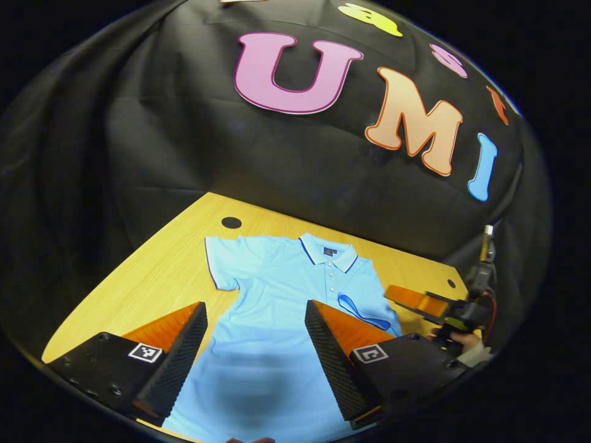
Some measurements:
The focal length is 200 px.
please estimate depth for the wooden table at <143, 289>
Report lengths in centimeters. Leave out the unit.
23

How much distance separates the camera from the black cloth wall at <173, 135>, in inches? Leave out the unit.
17

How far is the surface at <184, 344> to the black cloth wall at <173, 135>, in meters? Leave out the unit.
0.58

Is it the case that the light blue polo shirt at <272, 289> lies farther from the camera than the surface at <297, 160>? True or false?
false

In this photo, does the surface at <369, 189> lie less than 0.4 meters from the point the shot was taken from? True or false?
false

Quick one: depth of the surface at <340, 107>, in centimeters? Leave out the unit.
41

